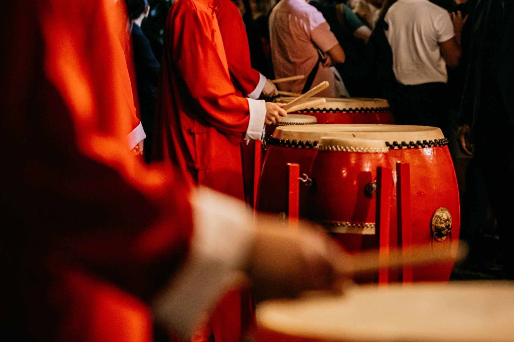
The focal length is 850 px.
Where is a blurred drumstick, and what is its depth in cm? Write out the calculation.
Location: (402, 258)
Opposite edges: (341, 266), (467, 251)
Span in pixels = sqrt((467 - 341)^2 + (266 - 251)^2) = 127 px
Physical span ≈ 23.9 cm
Depth = focal length * physical span / span in pixels = 850 * 23.9 / 127 = 160.0 cm
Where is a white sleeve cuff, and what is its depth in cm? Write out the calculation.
Location: (256, 119)
Opposite edges: (254, 139), (257, 100)
Span in pixels = sqrt((257 - 254)^2 + (139 - 100)^2) = 39 px
Physical span ≈ 13.9 cm
Depth = focal length * physical span / span in pixels = 850 * 13.9 / 39 = 302.9 cm
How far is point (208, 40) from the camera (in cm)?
296.1
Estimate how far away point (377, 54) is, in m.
4.34
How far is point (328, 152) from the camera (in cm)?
239.9
